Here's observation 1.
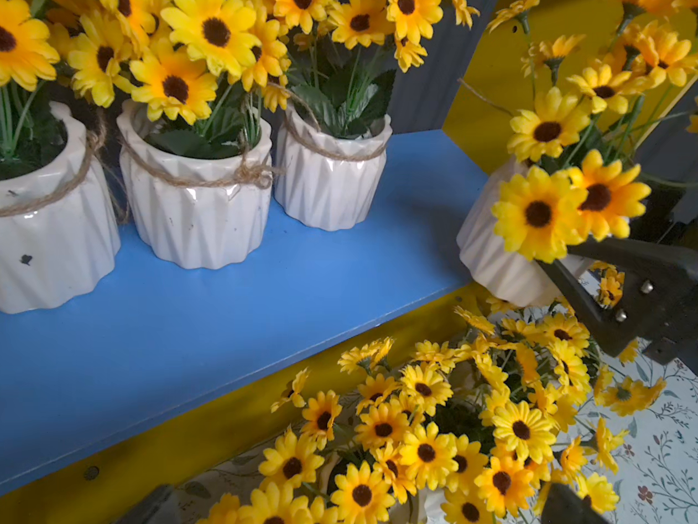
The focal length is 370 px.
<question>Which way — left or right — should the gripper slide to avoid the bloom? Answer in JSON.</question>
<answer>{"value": "left"}</answer>
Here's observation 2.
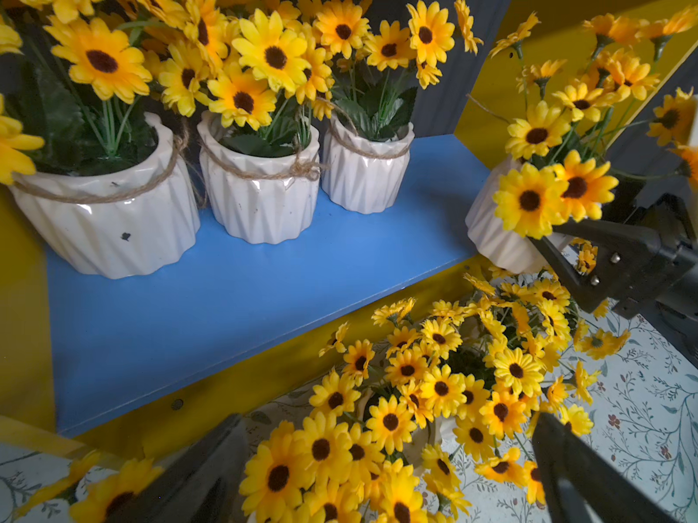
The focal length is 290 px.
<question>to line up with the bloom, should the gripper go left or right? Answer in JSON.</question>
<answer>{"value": "right"}</answer>
